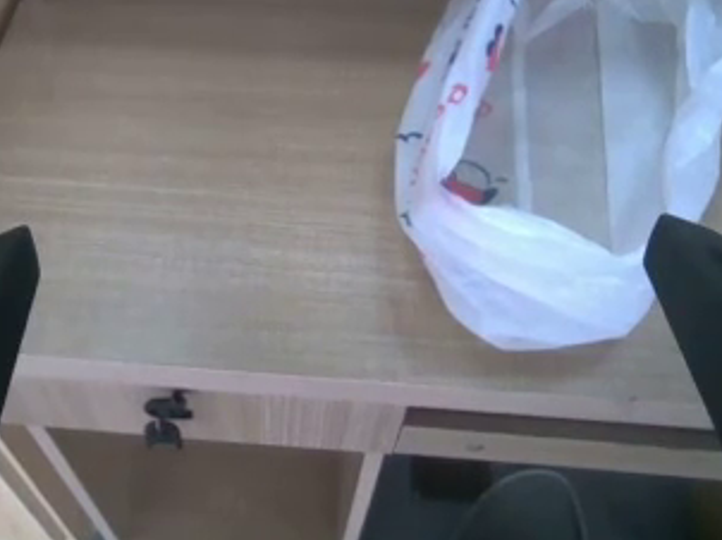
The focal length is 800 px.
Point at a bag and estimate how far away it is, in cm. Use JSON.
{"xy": [560, 132], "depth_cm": 56.3}
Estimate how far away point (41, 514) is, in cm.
91.8
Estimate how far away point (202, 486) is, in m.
1.033
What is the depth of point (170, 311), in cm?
48.5
